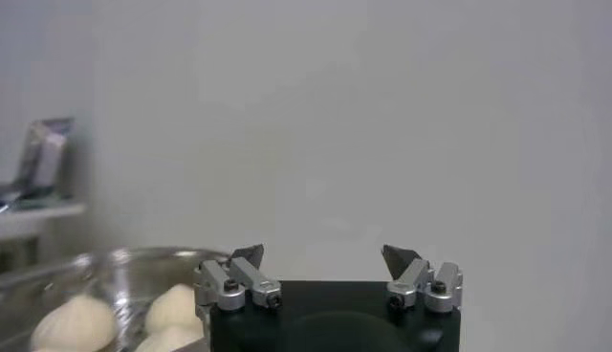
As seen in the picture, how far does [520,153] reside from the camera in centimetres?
38.5

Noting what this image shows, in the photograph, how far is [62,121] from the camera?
993 millimetres

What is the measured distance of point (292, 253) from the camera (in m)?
0.589

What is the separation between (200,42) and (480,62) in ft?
1.902

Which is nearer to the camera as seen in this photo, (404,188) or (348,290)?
(348,290)

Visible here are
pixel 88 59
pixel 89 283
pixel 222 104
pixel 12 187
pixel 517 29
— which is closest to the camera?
pixel 517 29

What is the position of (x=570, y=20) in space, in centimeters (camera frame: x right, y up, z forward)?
(29.7, 17.8, 35.4)

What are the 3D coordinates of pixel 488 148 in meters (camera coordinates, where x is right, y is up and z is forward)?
(0.232, 0.037, 0.405)

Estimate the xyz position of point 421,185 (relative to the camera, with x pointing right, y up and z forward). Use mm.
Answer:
(162, -11, 455)

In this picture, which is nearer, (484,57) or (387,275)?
(484,57)

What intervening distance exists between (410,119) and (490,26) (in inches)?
5.88

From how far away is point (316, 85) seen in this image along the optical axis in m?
0.544

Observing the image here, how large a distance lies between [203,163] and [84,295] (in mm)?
368

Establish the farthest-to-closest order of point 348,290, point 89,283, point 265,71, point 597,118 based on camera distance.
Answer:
point 265,71 > point 89,283 > point 597,118 > point 348,290

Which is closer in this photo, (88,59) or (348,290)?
(348,290)

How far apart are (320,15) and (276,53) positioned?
4.19 inches

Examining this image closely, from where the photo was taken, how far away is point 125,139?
902mm

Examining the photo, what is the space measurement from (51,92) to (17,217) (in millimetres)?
680

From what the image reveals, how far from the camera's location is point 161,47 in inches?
31.04

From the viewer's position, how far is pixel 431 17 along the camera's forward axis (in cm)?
43.9

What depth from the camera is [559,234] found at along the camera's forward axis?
36.7cm

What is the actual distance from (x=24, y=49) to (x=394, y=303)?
5.805ft

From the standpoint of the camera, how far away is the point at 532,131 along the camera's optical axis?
1.238 feet
